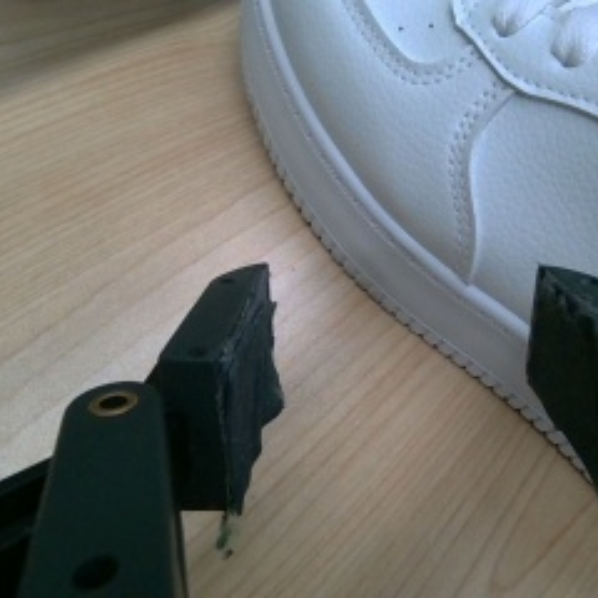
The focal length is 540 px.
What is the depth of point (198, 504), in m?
0.08
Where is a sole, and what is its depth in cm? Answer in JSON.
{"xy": [442, 307], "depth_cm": 14.6}
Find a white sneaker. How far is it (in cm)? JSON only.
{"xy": [504, 138], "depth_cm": 12.3}
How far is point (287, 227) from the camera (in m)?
0.17
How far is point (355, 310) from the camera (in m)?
0.16
